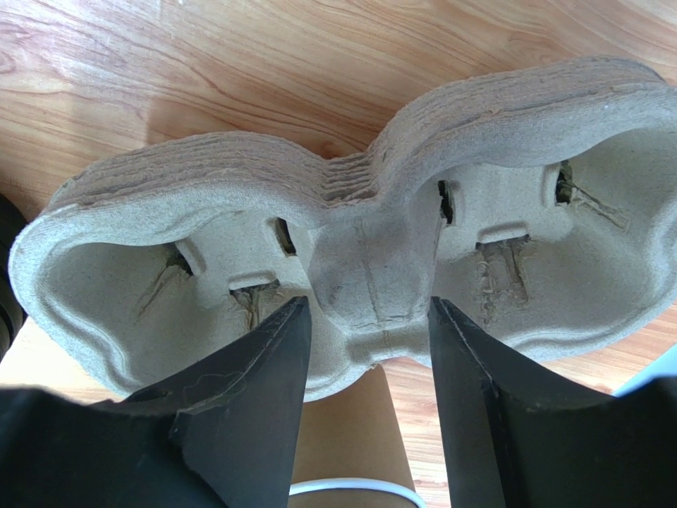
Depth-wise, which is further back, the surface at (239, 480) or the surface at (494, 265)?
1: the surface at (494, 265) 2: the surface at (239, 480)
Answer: 1
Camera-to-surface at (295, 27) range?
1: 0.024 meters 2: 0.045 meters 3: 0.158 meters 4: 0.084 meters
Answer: 3
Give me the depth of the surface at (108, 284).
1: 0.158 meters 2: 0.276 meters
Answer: 1
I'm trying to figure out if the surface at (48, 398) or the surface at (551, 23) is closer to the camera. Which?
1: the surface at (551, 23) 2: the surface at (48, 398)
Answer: 2
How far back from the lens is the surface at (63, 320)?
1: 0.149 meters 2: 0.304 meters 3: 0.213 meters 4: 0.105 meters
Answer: 1
